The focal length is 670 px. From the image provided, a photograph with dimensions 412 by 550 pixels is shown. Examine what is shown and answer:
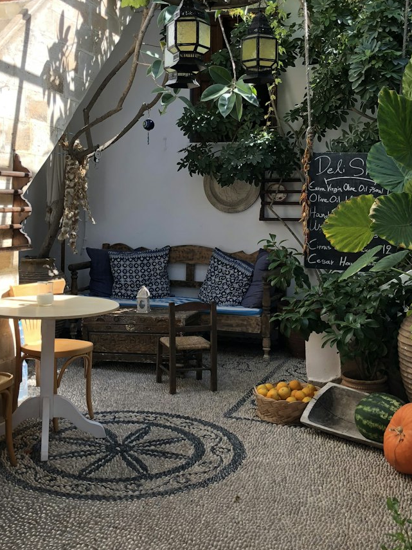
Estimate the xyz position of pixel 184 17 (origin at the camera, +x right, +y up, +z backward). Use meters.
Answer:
(-0.11, 1.34, -3.37)

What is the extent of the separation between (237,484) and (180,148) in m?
4.58

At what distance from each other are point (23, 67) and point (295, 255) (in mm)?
3235

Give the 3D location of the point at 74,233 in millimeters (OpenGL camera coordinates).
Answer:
(-1263, 396, -6354)

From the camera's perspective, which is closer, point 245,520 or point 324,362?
point 245,520

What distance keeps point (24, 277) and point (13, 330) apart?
1465 millimetres

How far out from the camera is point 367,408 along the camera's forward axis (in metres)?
4.12

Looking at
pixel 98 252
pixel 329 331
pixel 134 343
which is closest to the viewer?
pixel 329 331

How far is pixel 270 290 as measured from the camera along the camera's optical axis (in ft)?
20.9

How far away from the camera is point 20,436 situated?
4275 mm

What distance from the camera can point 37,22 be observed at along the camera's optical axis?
4.76m

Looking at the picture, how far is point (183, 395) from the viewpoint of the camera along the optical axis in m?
5.20

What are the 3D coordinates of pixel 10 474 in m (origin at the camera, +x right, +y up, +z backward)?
(-1.05, -1.07, -3.67)

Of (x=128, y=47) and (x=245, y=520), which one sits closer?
(x=245, y=520)

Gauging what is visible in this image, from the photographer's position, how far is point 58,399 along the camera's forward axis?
4090 millimetres

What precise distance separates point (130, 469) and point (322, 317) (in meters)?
1.81

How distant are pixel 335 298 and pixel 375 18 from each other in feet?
8.56

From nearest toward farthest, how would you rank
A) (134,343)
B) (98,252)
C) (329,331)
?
(329,331)
(134,343)
(98,252)

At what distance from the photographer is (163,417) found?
183 inches

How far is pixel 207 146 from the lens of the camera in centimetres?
690

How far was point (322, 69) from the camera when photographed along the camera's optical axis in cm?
610

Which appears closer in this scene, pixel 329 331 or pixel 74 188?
pixel 329 331

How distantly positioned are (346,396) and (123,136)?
4.32 m
